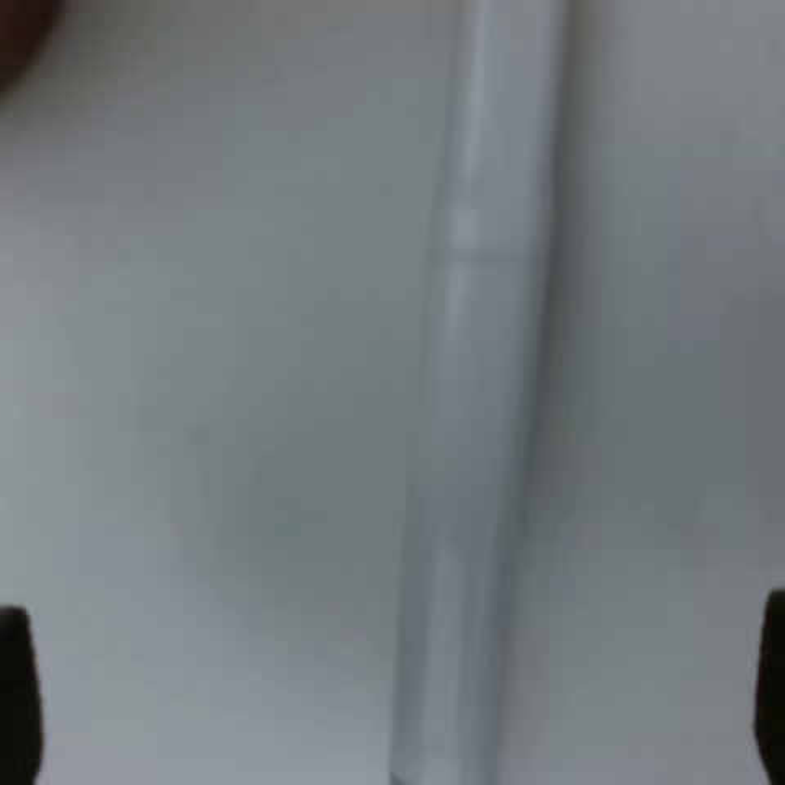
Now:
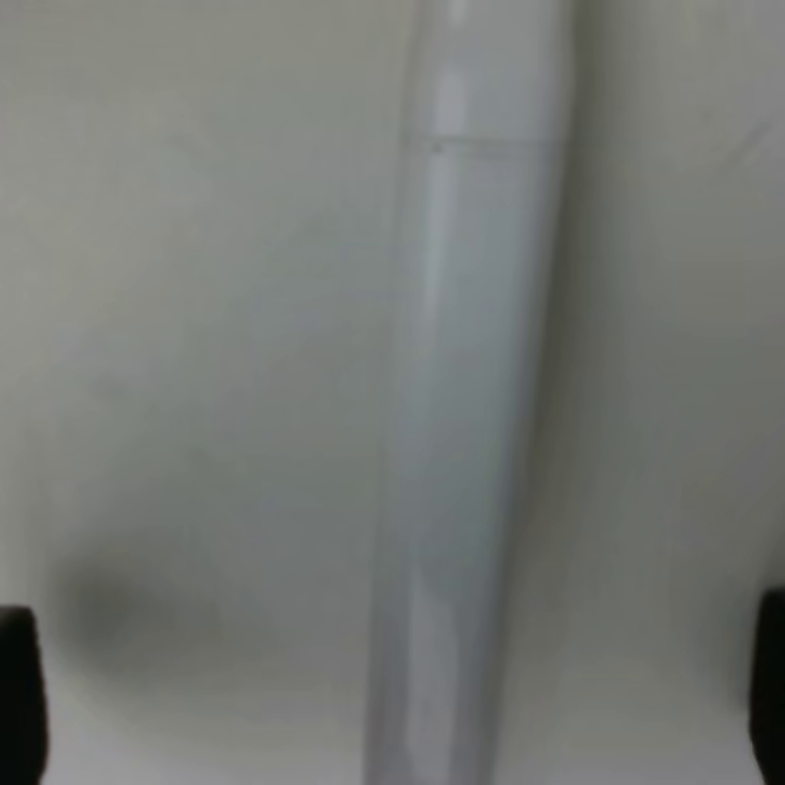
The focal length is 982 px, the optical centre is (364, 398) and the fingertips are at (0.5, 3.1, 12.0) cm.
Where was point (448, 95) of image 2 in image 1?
[462, 220]
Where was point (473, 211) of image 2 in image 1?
[480, 303]
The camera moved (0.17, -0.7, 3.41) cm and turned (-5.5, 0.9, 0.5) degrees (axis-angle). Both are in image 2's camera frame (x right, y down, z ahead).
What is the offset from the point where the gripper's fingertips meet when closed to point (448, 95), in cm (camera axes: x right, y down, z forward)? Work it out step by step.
Same point in image 1: (462, 220)
Lens distortion: small
With the camera's turn undone = (462, 220) rotated by (5.5, -0.9, -0.5) degrees = (446, 120)
Shift in y = 120 - 95 = 25 px
Pixels from centre = 120 - 398 = -278 px
Depth = (focal length * move down - pixels from centre * move ahead) / shift = (982 * (-0.7) - (-278) * 3.41) / 25 = (-687.4 - (-947.98)) / 25 = 260.58 / 25 = 10.4 cm
Right of the camera = (x - centre x) * depth / focal length = (448 - 364) * 10.4 / 982 = 0.9 cm
Down from the camera = (y - centre y) * depth / focal length = (95 - 398) * 10.4 / 982 = -3.2 cm
Offset = (right, down, depth) - fingertips = (0.9, -3.2, 10.4) - (0.5, 3.1, 12.0) = (0.4, -6.3, -1.6) cm
Between the fingers? no
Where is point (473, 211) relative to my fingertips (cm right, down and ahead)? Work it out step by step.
Same point in image 1: (480, 303)
Lens distortion: small
With the camera's turn undone = (480, 303) rotated by (5.5, -0.9, -0.5) degrees = (465, 206)
Shift in x = 465 - 473 = -8 px, too small to triangulate
Estimated depth ≈ 10.5 cm
Right of the camera = (x - centre x) * depth / focal length = (473 - 364) * 10.5 / 982 = 1.2 cm
Down from the camera = (y - centre y) * depth / focal length = (211 - 398) * 10.5 / 982 = -2.0 cm
Offset = (right, down, depth) - fingertips = (1.2, -2.0, 10.5) - (0.5, 3.1, 12.0) = (0.7, -5.1, -1.5) cm
Between the fingers? no
